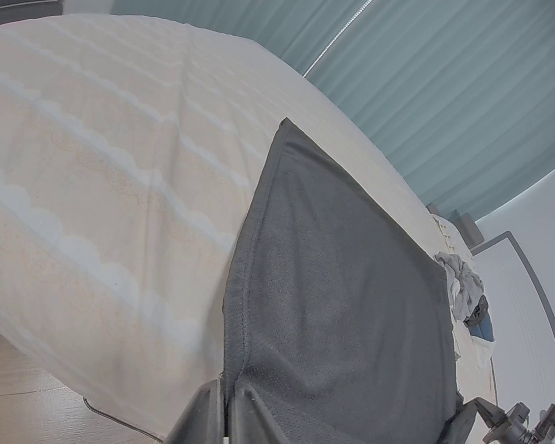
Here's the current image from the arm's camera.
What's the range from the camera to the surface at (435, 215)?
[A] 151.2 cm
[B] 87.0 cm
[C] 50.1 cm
[A] 151.2 cm
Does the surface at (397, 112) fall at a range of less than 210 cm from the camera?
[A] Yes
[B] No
[A] Yes
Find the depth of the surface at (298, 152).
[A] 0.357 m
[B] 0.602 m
[A] 0.357 m
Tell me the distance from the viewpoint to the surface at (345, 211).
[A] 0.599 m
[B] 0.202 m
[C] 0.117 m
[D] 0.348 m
[D] 0.348 m
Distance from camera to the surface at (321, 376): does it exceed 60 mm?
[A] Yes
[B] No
[A] Yes
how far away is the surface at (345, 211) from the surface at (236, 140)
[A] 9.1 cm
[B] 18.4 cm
[B] 18.4 cm
